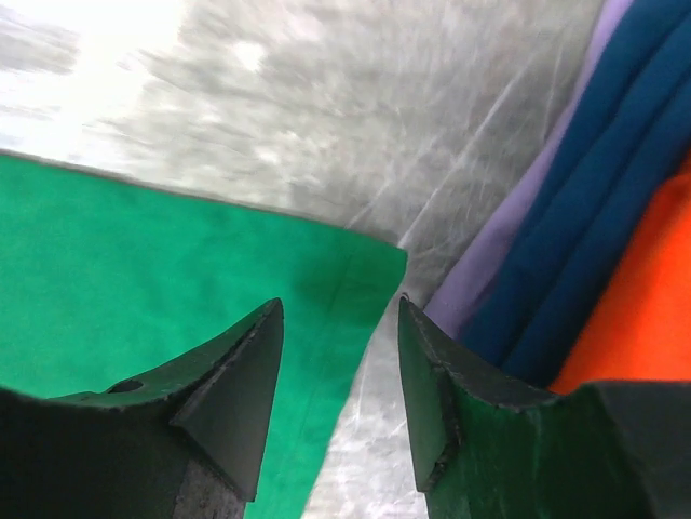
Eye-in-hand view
To be level with the green cloth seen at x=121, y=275, the gripper must still advance 1.1 centimetres.
The orange t-shirt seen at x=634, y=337 is located 8.8 centimetres from the end effector's fingertips.
The left-right offset of the green cloth with respect to the end effector is 7.9 centimetres to the left.
